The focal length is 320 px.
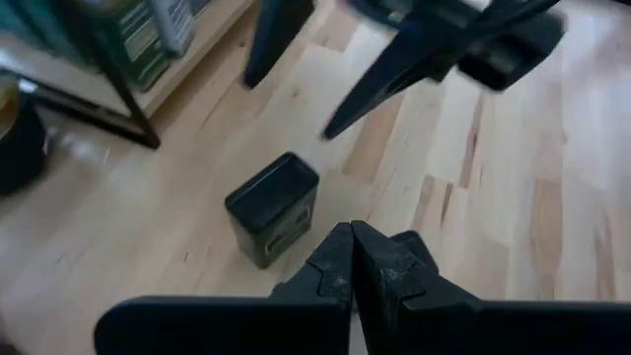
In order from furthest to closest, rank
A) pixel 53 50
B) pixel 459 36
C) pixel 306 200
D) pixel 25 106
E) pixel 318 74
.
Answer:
pixel 318 74, pixel 53 50, pixel 25 106, pixel 306 200, pixel 459 36

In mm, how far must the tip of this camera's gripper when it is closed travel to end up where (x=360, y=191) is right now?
191

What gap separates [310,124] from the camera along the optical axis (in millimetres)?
331

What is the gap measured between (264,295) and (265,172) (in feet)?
0.336

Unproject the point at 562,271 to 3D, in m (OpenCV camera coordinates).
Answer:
(0.214, 0.080, 0.276)

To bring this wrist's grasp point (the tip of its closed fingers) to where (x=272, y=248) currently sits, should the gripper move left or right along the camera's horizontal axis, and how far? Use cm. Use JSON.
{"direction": "left", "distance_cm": 4.2}

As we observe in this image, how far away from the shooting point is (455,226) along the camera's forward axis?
0.288 metres

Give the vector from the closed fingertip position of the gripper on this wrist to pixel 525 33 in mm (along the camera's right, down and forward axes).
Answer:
(77, -81, 24)

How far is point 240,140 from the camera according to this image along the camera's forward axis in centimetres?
31.4

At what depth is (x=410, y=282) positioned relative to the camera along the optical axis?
2.50 inches

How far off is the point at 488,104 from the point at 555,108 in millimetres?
84

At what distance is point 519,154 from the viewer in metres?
0.336

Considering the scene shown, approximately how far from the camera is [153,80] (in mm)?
278

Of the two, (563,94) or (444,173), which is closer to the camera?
(444,173)

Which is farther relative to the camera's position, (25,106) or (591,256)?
(591,256)

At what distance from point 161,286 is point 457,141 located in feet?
1.014

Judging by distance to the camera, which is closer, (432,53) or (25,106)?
(432,53)

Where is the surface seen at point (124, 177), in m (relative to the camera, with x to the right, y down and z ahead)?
(-0.173, -0.003, 0.284)

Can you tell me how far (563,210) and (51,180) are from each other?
1.552 ft

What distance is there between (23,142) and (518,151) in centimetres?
45.1

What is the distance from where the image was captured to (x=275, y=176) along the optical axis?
0.204 m

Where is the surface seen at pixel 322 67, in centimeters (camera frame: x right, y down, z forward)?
(0.6, -13.3, 37.5)

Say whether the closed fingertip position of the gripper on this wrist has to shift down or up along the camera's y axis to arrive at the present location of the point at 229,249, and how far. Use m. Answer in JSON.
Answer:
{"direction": "down", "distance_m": 0.038}

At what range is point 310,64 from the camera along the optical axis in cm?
37.6

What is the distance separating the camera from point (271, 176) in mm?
203

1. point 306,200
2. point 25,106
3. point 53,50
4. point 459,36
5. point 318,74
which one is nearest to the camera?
point 459,36

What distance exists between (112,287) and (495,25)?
11.47 inches
